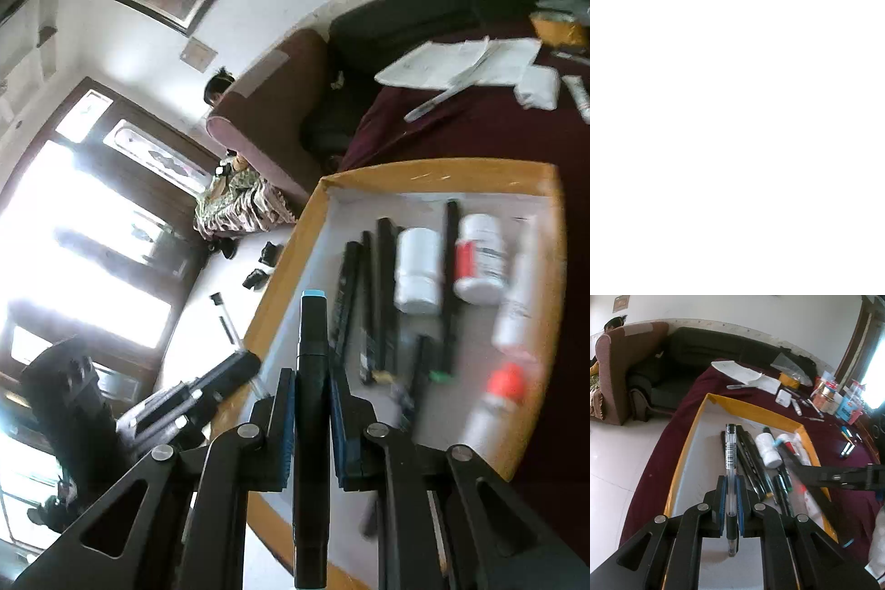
**Question:** Can you tell how far the tray @ x=441, y=174 is from the camera? Answer in inches. Roughly is fine. Spell it out.
**Answer:** seven inches

**Question:** From where this photo was taken, how far away is the surface at x=412, y=222? Answer in inches. Roughly is fine. Spell it out.
**Answer:** nine inches

**Question:** Measure the tray @ x=441, y=174 to the surface at x=446, y=446, straight line. Answer in inches. Roughly is fine. Spell it out.
**Answer:** eight inches

**Question:** What's the depth to the black marker @ x=313, y=354? Answer in inches. Roughly is fine. Spell it out.
**Answer:** five inches

**Question:** Please report the distance between the lens and the surface at x=446, y=446. Answer in inches. Roughly is fine. Spell it out.
**Answer:** five inches

**Question:** Camera-to-surface at x=334, y=114 range? Answer in inches. Roughly is fine. Spell it out.
**Answer:** forty-three inches

